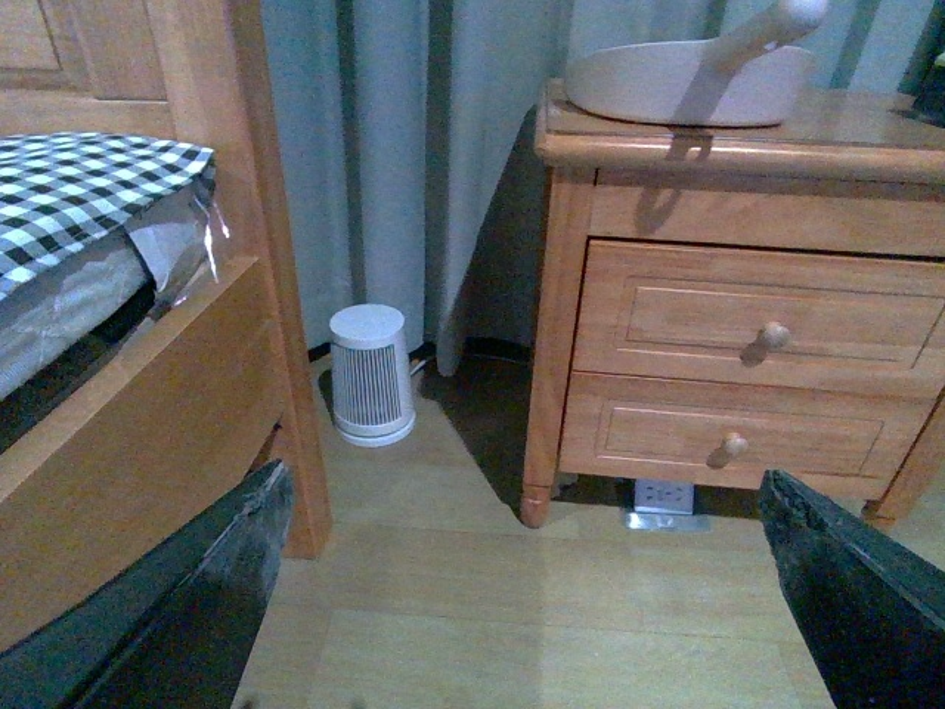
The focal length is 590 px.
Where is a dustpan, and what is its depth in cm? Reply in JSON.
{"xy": [687, 81], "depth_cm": 50.3}
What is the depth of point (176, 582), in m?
0.07
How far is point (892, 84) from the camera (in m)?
0.70
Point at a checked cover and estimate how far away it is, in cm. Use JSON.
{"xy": [81, 183], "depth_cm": 34.6}
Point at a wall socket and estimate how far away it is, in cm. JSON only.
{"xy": [663, 495], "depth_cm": 80.5}
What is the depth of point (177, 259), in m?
0.41
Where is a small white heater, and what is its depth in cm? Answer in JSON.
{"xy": [371, 374], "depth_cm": 84.6}
